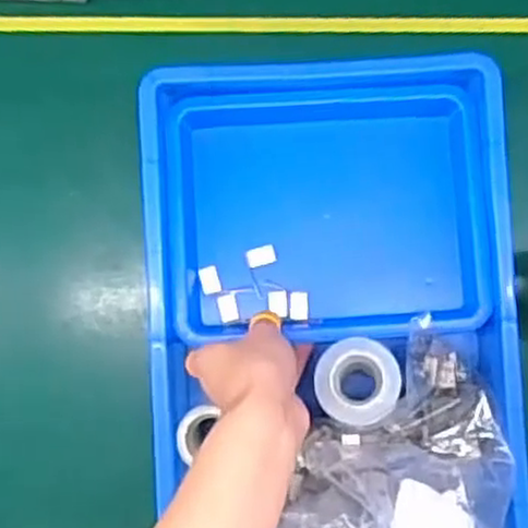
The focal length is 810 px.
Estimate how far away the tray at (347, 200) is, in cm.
56.4
